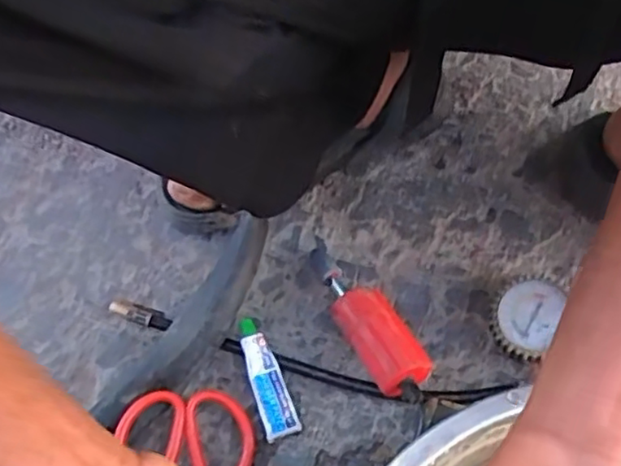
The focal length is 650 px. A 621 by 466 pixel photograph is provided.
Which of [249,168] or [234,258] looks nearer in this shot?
[249,168]

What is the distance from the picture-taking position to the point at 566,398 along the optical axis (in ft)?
0.830

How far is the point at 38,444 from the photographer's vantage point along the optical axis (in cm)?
25.6

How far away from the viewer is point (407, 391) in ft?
1.567

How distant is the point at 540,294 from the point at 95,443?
362mm

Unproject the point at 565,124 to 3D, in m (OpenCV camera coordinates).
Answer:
(0.246, -0.102, 0.619)

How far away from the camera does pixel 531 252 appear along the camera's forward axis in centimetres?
56.2

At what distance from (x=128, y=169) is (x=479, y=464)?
427 millimetres

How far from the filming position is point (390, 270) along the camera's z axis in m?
0.567

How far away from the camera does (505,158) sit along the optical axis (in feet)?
1.997

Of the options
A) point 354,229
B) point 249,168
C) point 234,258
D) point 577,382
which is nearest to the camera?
point 577,382

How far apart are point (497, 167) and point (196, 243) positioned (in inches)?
11.31

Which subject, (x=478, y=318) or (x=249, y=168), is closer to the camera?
(x=249, y=168)

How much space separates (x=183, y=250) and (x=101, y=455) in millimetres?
339

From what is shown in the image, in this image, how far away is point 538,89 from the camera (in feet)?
2.103

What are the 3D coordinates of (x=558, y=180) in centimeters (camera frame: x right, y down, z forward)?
(22.8, -4.7, 58.6)

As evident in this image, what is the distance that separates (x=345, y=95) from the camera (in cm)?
51.5

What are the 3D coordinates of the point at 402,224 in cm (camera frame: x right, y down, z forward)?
(8.5, -0.5, 58.6)

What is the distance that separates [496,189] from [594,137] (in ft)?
0.312

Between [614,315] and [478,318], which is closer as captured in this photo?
[614,315]

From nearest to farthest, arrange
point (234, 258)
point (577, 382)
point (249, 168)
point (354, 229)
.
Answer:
point (577, 382)
point (249, 168)
point (234, 258)
point (354, 229)

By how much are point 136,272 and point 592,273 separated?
42.0cm

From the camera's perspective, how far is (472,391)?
0.493 meters
